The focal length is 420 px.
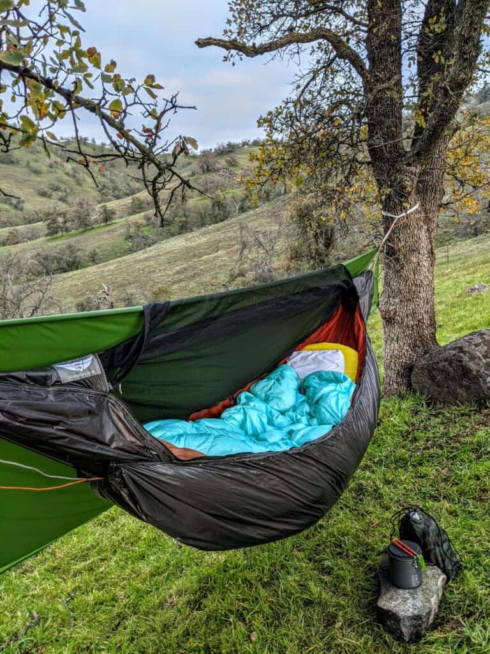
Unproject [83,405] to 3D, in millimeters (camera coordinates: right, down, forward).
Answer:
(-548, 267, 1409)

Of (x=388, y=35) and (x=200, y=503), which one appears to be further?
(x=388, y=35)

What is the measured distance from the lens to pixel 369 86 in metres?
2.86

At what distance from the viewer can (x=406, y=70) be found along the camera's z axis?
286 cm

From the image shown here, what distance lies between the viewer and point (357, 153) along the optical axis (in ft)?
9.92

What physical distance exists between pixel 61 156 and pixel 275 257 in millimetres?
13837

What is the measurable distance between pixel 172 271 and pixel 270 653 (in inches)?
821

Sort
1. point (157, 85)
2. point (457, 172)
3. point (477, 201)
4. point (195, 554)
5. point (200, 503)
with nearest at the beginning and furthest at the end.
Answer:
point (157, 85)
point (200, 503)
point (195, 554)
point (457, 172)
point (477, 201)

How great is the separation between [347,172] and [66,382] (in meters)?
2.67

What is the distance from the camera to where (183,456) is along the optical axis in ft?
5.82

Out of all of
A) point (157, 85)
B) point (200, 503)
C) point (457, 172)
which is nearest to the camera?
point (157, 85)

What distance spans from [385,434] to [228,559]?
1.38 m

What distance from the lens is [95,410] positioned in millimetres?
1432

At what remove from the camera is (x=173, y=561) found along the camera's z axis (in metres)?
2.41

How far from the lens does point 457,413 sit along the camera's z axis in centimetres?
287

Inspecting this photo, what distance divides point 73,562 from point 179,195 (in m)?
2.34

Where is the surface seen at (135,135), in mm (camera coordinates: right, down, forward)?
(-359, -626, 1363)

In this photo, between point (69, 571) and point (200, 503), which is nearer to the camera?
point (200, 503)

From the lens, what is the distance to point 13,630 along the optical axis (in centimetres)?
215

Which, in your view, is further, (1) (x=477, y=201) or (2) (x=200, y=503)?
(1) (x=477, y=201)

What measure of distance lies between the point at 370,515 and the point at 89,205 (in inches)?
1648

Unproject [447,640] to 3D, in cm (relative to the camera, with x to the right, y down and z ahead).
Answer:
(77, 120, 159)

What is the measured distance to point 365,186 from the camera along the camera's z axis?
383cm
